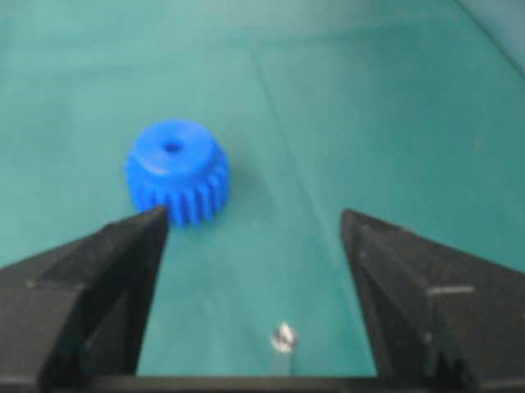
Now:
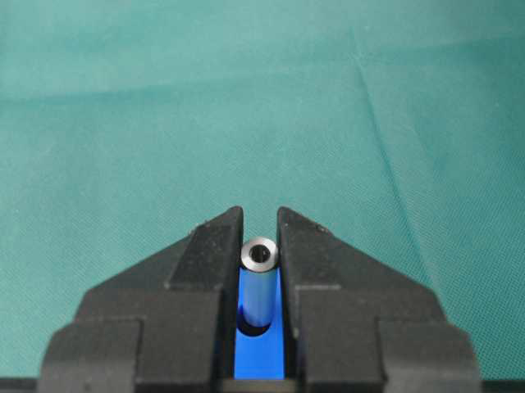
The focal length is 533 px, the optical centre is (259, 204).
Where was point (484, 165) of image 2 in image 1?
[331, 94]
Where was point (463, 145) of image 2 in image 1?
[318, 85]
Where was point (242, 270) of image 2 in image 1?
moved
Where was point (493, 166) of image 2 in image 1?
[337, 95]
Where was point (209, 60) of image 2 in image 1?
[150, 46]
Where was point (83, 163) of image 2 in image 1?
[63, 103]
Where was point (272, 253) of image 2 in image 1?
moved
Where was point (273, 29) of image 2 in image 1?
[194, 28]
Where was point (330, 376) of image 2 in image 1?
on the gripper
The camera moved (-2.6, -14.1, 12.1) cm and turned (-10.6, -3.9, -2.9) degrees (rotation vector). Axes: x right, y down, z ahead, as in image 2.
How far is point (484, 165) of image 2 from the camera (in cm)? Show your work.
In image 1: (331, 94)
Lens distortion: small
Without the rotation = (331, 94) rotated by (10.6, 3.9, 2.9) degrees = (382, -11)
Shift in y = -11 - 165 = -176 px
Pixels from centre = -11 - 204 = -215 px
Depth = (focal length · move down - pixels from centre · move ahead) / shift = (533 · (-14.1) - (-215) · 12.1) / (-176) = (-7515.3 - (-2601.5)) / (-176) = -4913.8 / (-176) = 27.9 cm
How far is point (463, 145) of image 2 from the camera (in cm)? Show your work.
In image 1: (318, 85)
Lens distortion: small
Without the rotation = (318, 85) rotated by (10.6, 3.9, 2.9) degrees = (369, -22)
Shift in y = -22 - 145 = -167 px
Pixels from centre = -22 - 204 = -226 px
Depth = (focal length · move down - pixels from centre · move ahead) / shift = (533 · (-14.1) - (-226) · 12.1) / (-167) = (-7515.3 - (-2734.6)) / (-167) = -4780.7 / (-167) = 28.6 cm
